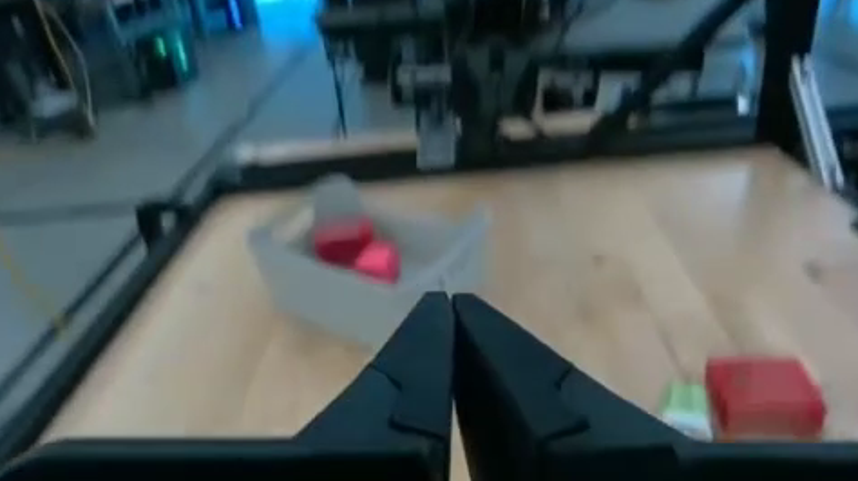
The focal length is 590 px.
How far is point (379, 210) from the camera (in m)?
0.599
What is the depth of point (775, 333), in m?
0.447
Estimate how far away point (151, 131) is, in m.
4.037
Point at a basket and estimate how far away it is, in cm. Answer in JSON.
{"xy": [324, 293], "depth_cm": 48.6}
